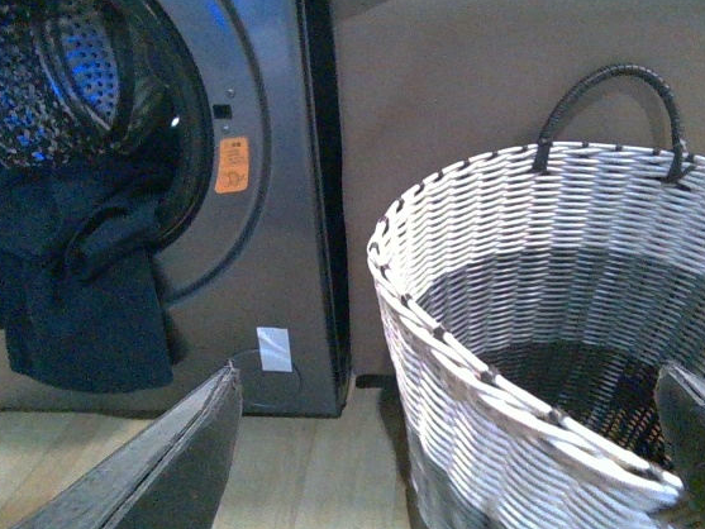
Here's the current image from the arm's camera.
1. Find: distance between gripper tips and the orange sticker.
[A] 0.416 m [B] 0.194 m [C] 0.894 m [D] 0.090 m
[A]
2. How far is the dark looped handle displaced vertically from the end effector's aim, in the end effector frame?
Up 0.003 m.
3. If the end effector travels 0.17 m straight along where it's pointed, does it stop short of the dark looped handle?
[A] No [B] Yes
[B]
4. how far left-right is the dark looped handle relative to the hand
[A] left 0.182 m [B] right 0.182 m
[B]
